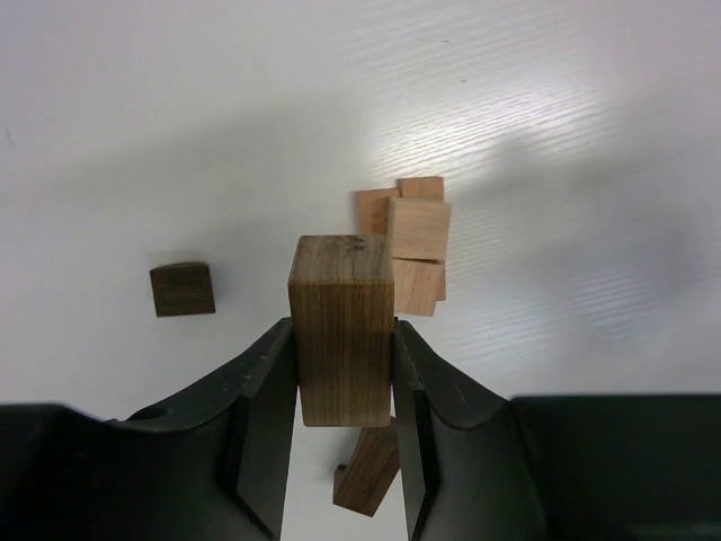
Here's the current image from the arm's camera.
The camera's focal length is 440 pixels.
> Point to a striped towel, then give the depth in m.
Not in the image.
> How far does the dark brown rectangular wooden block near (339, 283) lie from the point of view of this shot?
Around 0.12 metres.
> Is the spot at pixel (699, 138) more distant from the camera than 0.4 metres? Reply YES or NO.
NO.
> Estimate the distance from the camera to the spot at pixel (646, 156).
Around 0.27 metres.
